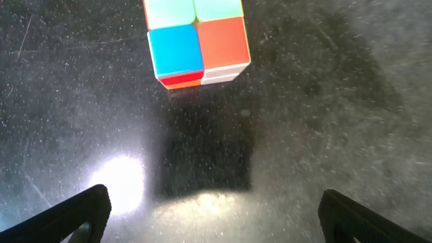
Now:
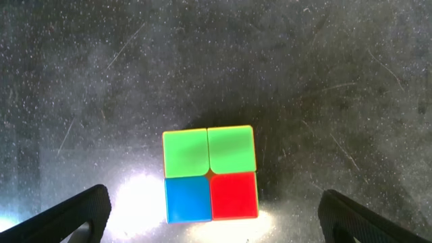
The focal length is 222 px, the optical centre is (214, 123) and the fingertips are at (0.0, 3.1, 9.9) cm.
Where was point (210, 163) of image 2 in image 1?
[196, 11]
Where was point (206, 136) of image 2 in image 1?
out of view
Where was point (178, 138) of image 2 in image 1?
out of view
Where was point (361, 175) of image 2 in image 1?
[339, 53]
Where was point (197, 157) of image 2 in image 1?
[181, 7]
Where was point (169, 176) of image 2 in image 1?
[154, 27]
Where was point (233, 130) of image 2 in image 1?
out of view
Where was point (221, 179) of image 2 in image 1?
[208, 26]
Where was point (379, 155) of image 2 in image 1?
[353, 33]
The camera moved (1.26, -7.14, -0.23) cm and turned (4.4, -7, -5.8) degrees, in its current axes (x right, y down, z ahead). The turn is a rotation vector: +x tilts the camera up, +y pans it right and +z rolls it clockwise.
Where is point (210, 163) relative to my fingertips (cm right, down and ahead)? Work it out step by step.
In image 1: (196, 11)
Lens distortion: small
With the camera's turn undone = (196, 11) rotated by (-4.4, 7, 5.8) degrees = (233, 32)
Shift in y = 32 - 163 = -131 px
Pixels from centre = 32 - 123 = -91 px
Depth = (focal length × move down - pixels from centre × move ahead) / shift = (222 × (-7.14) - (-91) × (-0.23)) / (-131) = (-1585.08 - 20.93) / (-131) = -1606.01 / (-131) = 12.3 cm
Right of the camera = (x - centre x) × depth / focal length = (210 - 214) × 12.3 / 222 = -0.2 cm
Down from the camera = (y - centre y) × depth / focal length = (163 - 123) × 12.3 / 222 = 2.2 cm
Offset = (right, down, depth) - fingertips = (-0.2, 2.2, 12.3) - (0.0, 3.1, 9.9) = (-0.2, -0.9, 2.4) cm
Between the fingers? no
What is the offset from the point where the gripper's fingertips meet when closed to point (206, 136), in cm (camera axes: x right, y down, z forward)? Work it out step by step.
In image 1: out of view, so can't triangulate
Depth by eye ≈ 12.1 cm
Right of the camera = (x - centre x) × depth / focal length = (206 - 214) × 12.1 / 222 = -0.4 cm
Down from the camera = (y - centre y) × depth / focal length = (136 - 123) × 12.1 / 222 = 0.7 cm
Offset = (right, down, depth) - fingertips = (-0.4, 0.7, 12.1) - (0.0, 3.1, 9.9) = (-0.4, -2.4, 2.2) cm
Between the fingers? no
